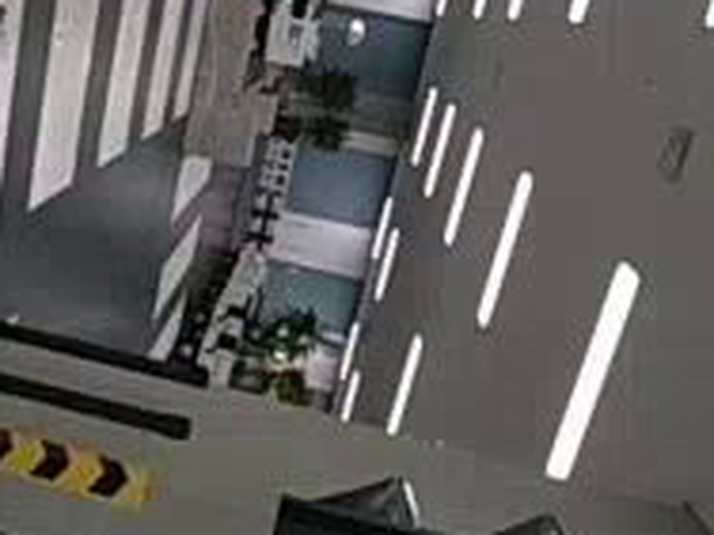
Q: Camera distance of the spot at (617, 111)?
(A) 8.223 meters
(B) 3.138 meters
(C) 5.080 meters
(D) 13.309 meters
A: (C) 5.080 meters
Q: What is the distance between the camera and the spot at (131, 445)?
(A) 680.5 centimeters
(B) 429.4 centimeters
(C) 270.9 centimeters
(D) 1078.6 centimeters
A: (C) 270.9 centimeters
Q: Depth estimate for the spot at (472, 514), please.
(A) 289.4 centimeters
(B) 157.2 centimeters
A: (A) 289.4 centimeters
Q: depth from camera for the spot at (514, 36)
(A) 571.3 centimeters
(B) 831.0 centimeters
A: (B) 831.0 centimeters
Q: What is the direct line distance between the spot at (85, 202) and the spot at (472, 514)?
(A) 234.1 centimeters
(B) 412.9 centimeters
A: (A) 234.1 centimeters
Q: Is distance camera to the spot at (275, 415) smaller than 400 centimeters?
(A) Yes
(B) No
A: (A) Yes
